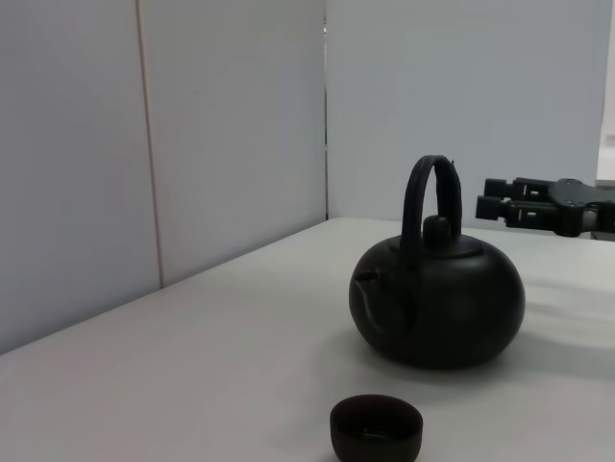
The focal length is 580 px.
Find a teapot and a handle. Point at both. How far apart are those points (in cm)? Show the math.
Teapot: pixel (438, 295), depth: about 41.2 cm
Handle: pixel (449, 187), depth: about 46.7 cm
Difference across the image: about 8.3 cm
Depth difference = 46.7 - 41.2 = 5.5 cm
Distance = sqrt(difference across the image^2 + depth difference^2) = sqrt(8.3^2 + 5.5^2) = 10.0 cm
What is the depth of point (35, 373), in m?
0.460
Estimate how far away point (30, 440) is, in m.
0.370
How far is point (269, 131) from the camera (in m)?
0.818
